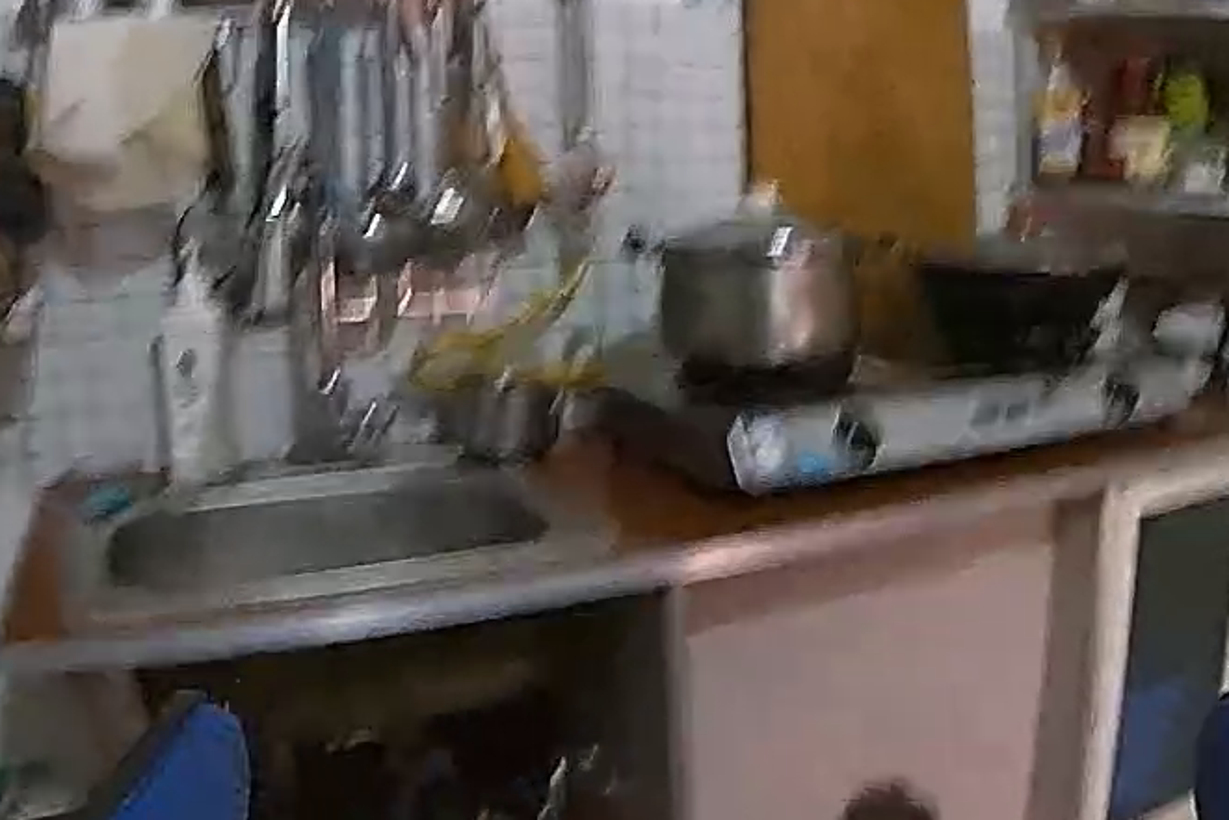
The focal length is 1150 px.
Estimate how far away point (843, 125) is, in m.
1.709
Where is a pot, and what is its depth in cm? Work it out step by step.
Pixel: (759, 290)
Opposite edges: (660, 285), (854, 285)
Apparent size = 854 - 660 = 194 px
Physical size ≈ 22.0 cm
Depth = focal length × physical size / apparent size = 1150 × 22.0 / 194 = 130.4 cm
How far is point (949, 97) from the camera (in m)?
1.798
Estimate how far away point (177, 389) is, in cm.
126.9
